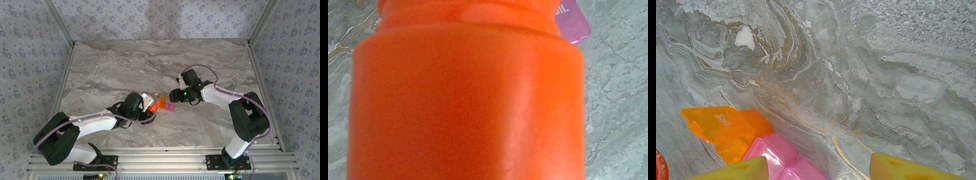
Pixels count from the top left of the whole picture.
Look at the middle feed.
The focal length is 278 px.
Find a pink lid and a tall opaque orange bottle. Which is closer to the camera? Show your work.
Pink lid: pixel (570, 11), depth ≈ 14.4 cm
Tall opaque orange bottle: pixel (465, 128), depth ≈ 5.0 cm
Comparison: 5.0 < 14.4
Answer: tall opaque orange bottle
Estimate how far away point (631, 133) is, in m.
0.16
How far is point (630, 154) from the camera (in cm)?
15.3
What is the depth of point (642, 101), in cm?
16.3
